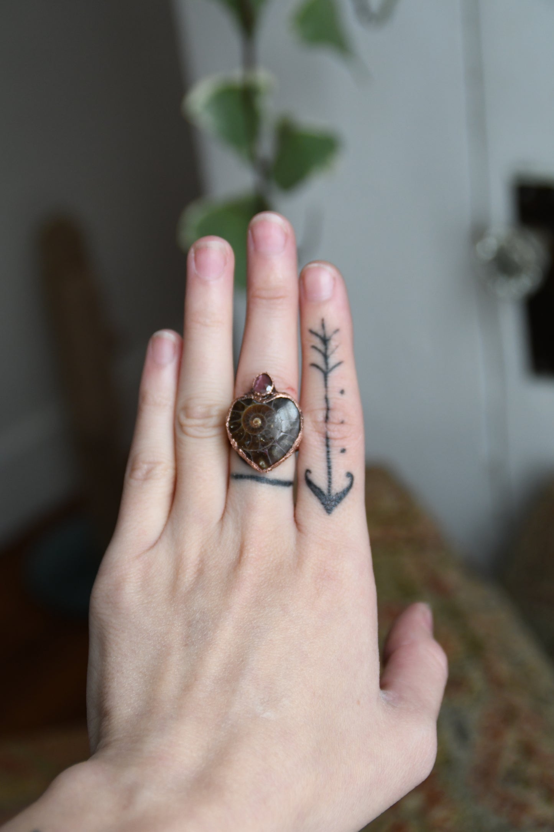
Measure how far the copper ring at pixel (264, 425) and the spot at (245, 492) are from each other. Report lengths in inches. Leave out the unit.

0.8

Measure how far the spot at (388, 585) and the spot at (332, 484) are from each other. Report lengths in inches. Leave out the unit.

4.8

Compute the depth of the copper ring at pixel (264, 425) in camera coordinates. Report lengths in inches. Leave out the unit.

10.9

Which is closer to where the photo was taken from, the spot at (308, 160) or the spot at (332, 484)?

spot at (332, 484)

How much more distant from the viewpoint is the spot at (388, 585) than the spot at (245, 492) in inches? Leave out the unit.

4.3

